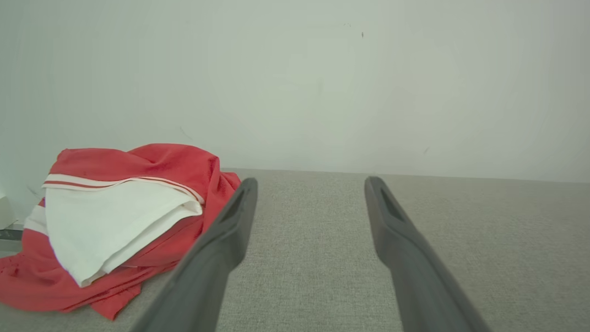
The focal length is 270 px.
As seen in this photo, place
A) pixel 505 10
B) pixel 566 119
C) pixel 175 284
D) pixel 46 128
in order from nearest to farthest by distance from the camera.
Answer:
pixel 175 284 → pixel 505 10 → pixel 566 119 → pixel 46 128

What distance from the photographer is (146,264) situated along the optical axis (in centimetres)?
24.0

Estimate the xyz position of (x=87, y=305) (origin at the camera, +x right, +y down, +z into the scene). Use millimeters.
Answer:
(-188, 126, 236)

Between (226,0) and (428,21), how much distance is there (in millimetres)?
412

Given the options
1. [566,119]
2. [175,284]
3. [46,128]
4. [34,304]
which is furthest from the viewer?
[46,128]

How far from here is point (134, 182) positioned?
0.281m

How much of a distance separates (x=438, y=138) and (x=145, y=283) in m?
0.630

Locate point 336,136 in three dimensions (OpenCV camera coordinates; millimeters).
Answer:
(102, -69, 629)

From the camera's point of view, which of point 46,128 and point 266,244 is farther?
point 46,128

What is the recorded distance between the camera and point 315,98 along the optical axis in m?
0.603

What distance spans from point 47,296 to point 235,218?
25.5cm

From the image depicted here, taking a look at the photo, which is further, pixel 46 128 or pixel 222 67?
pixel 46 128

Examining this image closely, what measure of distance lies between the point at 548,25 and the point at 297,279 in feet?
2.363

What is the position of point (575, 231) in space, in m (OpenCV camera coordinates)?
(0.371, 0.086, 0.312)

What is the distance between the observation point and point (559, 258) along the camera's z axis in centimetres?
26.7

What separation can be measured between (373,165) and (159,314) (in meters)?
0.632

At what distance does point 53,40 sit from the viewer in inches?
23.52

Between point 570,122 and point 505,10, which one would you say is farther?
point 570,122

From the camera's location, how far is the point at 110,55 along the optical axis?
1.974ft

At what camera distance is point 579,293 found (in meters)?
0.224

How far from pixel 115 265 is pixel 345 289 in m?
0.202

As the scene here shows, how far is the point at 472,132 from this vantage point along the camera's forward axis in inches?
23.72

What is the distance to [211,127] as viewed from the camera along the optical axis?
641 millimetres
